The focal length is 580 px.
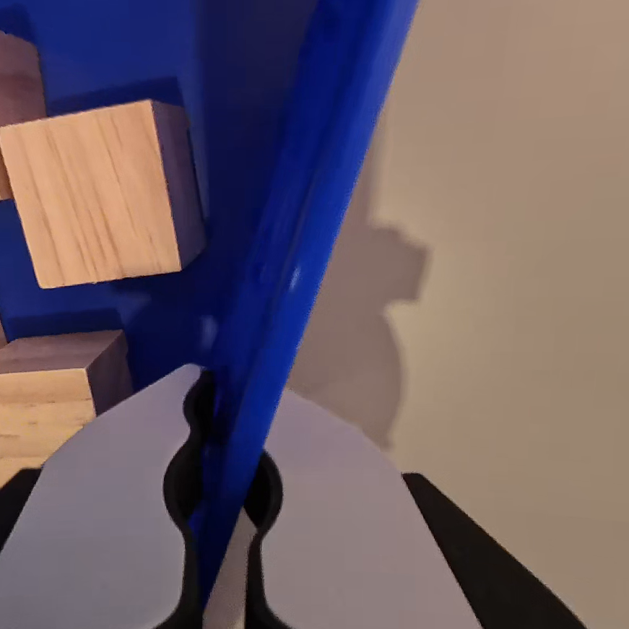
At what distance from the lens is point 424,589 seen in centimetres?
7.3

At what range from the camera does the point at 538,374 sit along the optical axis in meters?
0.198

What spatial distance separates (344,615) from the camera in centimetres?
6.8

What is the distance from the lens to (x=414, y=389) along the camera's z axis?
0.199 metres

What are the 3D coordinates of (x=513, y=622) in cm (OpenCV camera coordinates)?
(2.4, 3.8, 7.0)

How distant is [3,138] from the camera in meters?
0.140

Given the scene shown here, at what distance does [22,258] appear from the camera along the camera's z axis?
17.8 centimetres

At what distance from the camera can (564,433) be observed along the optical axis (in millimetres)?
204

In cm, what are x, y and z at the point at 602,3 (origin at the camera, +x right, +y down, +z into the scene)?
(6.9, -7.4, 17.2)

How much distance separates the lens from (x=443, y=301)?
0.629 ft

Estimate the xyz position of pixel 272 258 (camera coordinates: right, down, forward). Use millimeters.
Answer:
(-9, -9, 118)

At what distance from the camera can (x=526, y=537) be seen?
0.214m
